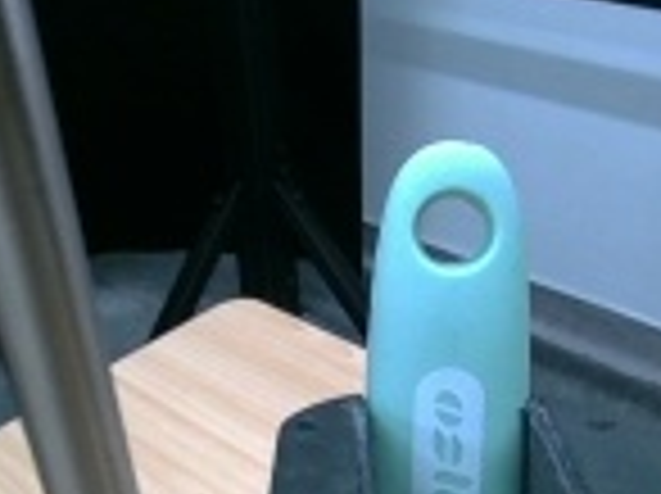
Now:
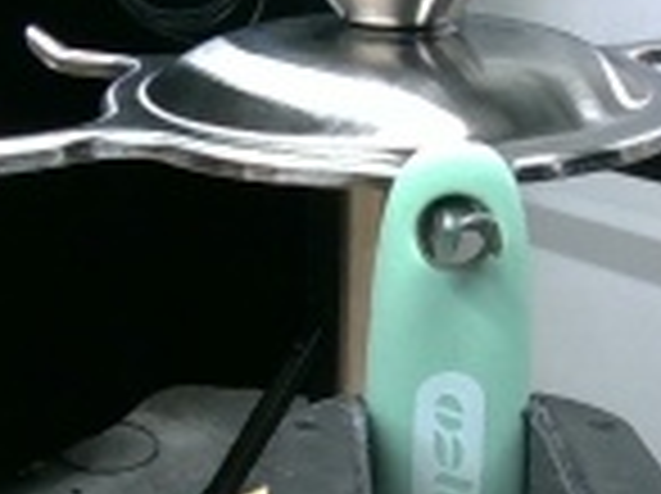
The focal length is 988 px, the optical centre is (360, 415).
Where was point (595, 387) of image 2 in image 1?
[526, 220]
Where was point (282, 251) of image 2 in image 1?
[198, 102]
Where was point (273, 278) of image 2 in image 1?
[191, 132]
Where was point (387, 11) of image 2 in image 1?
out of view
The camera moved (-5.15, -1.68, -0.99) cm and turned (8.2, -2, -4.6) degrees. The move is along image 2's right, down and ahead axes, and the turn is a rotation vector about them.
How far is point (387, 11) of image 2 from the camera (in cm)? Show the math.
Same point in image 1: out of view, so can't triangulate
Estimated depth ≈ 12.9 cm
